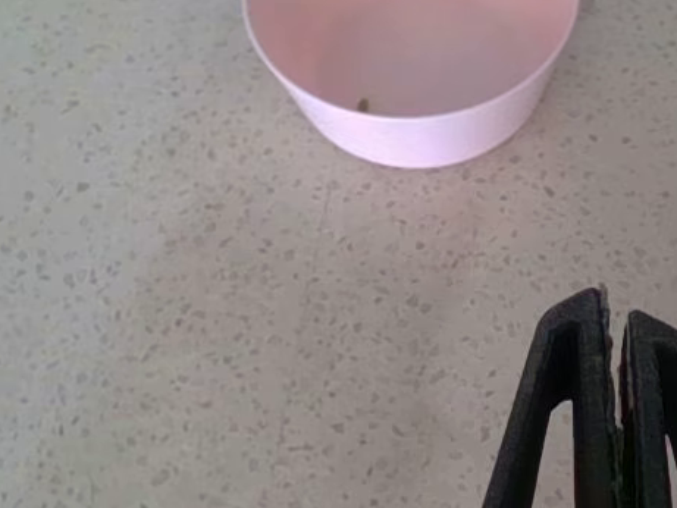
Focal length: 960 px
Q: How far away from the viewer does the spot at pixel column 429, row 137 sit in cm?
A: Maybe 32.1 centimeters.
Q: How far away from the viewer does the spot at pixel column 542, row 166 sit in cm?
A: Maybe 33.9 centimeters.
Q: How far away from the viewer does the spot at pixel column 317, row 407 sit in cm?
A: Maybe 30.3 centimeters.
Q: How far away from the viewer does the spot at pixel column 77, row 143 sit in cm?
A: Maybe 37.6 centimeters.
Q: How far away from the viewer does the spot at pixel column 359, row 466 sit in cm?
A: Maybe 29.1 centimeters.
